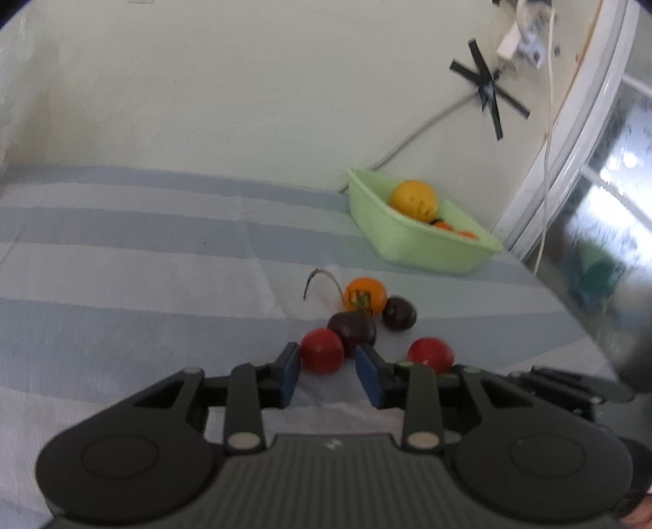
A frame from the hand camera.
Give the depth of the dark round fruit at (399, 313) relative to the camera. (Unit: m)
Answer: 0.21 m or so.
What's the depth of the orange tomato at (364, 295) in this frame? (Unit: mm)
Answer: That's 198 mm.
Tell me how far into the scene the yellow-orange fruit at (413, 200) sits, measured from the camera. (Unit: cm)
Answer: It's 37 cm away.
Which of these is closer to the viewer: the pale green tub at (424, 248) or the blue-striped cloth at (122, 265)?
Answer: Pretty sure it's the blue-striped cloth.
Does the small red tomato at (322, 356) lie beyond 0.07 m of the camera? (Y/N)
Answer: Y.
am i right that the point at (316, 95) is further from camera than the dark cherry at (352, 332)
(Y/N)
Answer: Y.
